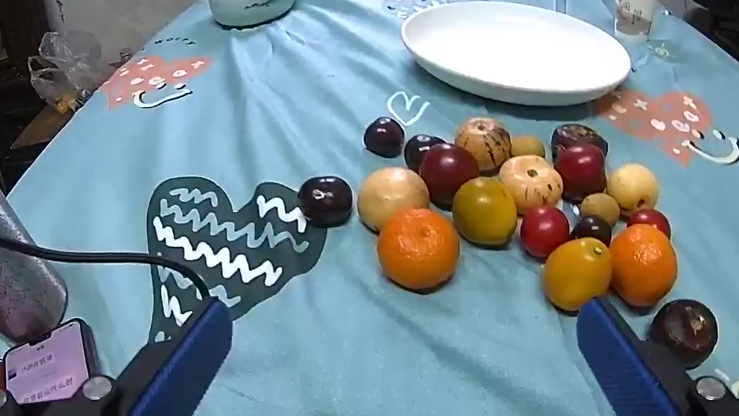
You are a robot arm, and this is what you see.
If you're looking at the dark purple fruit @ (x=324, y=195) in the image and want to look at the phone @ (x=71, y=351) next, which way do you shift your gaze, right or left? Answer: left
Which is nearer the right edge of the frame, the dark purple fruit @ (x=324, y=195) or the phone @ (x=71, y=351)? Answer: the dark purple fruit
